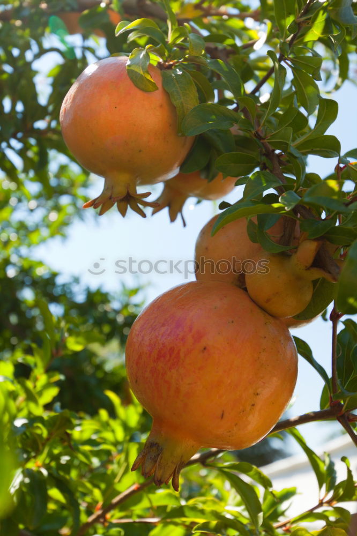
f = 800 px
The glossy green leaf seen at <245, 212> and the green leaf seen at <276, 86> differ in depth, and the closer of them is the glossy green leaf.
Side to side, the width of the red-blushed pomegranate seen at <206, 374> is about 9 cm.
